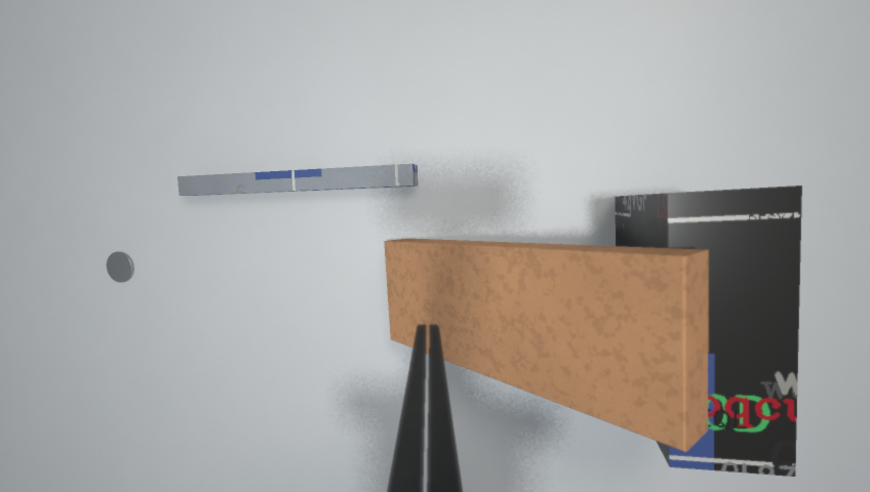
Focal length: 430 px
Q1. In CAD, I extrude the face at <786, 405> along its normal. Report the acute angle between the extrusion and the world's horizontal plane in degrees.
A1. about 90°

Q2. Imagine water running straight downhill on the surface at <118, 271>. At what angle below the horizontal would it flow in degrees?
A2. about 0°

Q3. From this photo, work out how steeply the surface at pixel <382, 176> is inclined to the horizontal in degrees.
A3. about 0°

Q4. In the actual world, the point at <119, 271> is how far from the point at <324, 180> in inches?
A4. about 6.1 inches

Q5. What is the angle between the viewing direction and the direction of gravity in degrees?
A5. about 14°

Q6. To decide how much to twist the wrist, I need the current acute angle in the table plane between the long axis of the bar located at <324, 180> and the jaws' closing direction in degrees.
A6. about 3°

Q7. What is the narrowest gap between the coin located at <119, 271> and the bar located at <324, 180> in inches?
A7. about 2.4 inches

